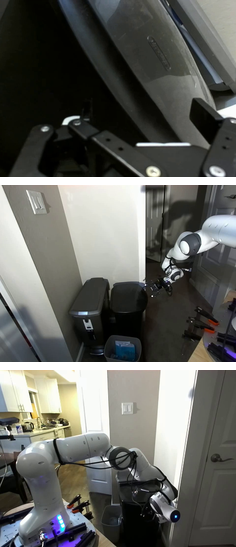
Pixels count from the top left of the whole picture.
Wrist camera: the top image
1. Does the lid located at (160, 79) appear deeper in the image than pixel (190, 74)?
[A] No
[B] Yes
[A]
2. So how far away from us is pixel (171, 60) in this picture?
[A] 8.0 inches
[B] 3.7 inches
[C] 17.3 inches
[A]
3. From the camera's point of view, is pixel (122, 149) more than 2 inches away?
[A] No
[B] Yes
[B]
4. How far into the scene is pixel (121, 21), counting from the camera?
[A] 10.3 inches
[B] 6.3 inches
[B]
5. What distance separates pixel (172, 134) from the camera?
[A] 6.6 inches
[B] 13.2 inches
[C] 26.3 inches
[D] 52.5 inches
[A]
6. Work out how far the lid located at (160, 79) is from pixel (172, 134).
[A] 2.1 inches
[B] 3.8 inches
[A]
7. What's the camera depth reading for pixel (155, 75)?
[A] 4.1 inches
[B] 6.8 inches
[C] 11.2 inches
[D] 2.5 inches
[B]
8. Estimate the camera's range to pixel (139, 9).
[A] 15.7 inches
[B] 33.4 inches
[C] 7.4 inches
[C]
